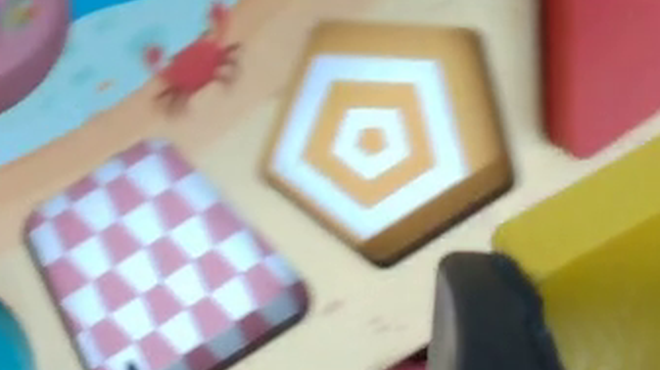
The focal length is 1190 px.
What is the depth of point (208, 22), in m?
0.17
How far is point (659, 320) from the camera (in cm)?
11.3
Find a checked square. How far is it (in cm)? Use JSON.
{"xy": [163, 277], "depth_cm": 17.9}
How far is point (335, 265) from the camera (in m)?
0.18
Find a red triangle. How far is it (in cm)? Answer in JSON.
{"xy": [639, 22], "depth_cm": 17.6}
